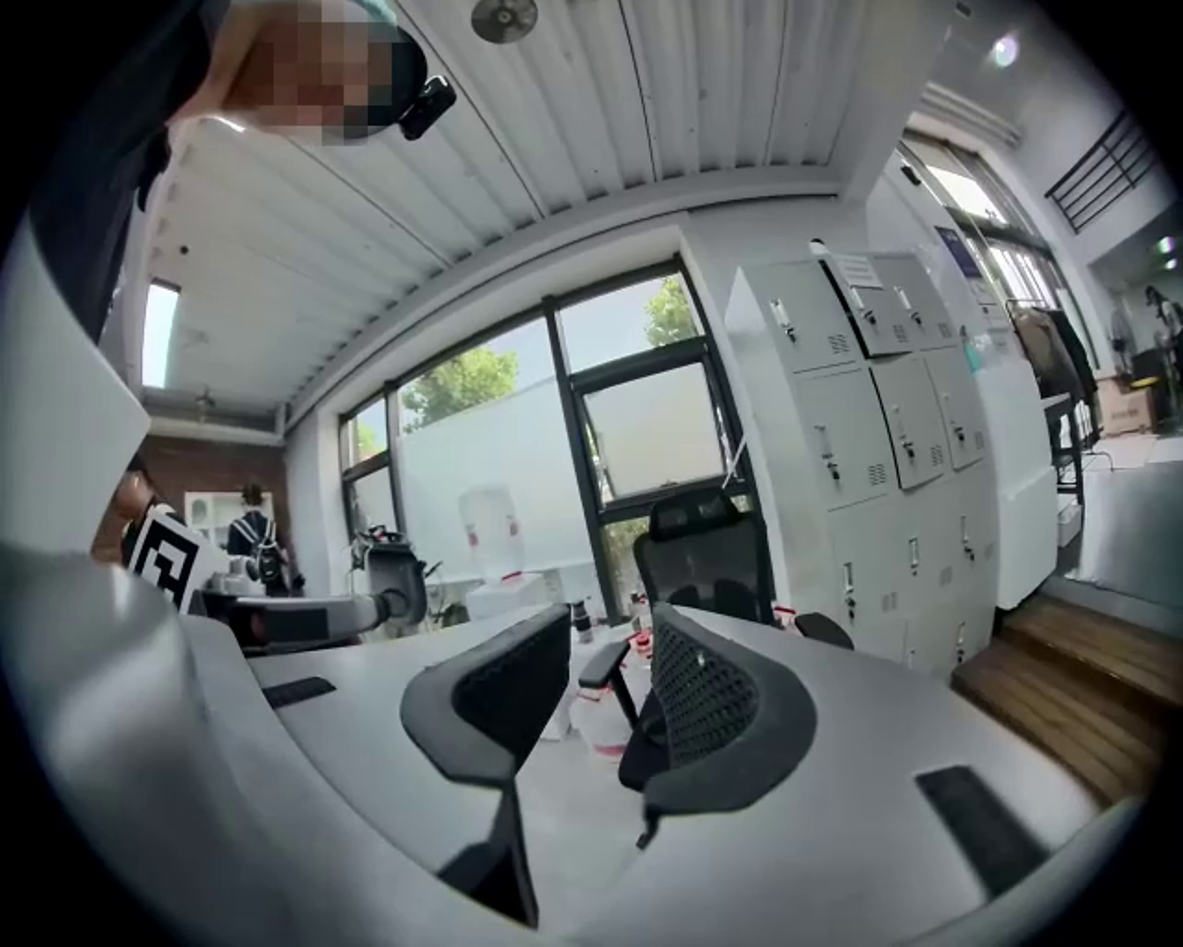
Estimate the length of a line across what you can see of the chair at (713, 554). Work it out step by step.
True span ≈ 50.5 cm
Edge pixels: (634, 554), (768, 554)
Span in pixels = 768 - 634 = 134 px
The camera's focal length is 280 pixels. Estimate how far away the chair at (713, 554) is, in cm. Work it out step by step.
Depth = focal length × true span / span in pixels = 280 × 50.5 / 134 = 105.5 cm
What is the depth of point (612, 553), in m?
1.615
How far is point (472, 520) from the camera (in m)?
1.216
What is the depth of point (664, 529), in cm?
106.4
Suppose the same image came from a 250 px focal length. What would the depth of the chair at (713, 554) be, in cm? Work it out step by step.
Depth = focal length × true span / span in pixels = 250 × 50.5 / 134 = 94.2 cm
